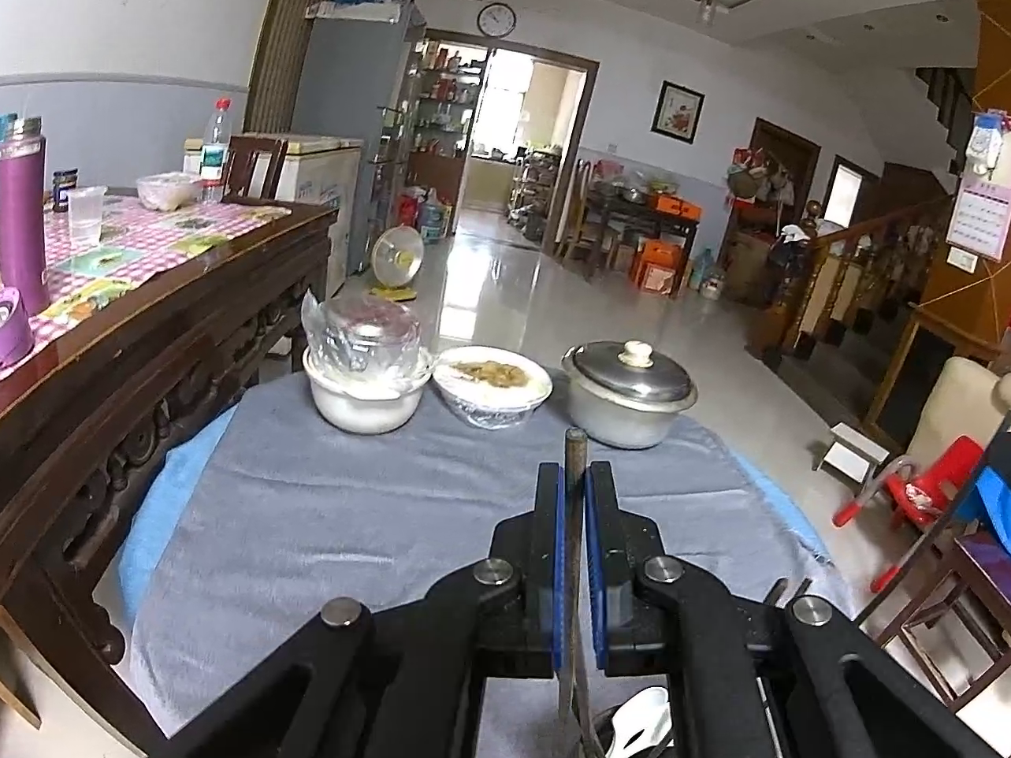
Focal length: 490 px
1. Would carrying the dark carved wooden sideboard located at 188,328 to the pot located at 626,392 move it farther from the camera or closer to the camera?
farther
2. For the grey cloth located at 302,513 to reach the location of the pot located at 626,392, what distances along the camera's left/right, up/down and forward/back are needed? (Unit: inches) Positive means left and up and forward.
[-14.6, 4.5, 9.7]
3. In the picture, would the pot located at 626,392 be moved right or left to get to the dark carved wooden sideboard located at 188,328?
left
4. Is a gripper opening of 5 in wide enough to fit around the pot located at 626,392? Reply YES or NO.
NO
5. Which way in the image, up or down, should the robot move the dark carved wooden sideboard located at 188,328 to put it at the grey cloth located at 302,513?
down
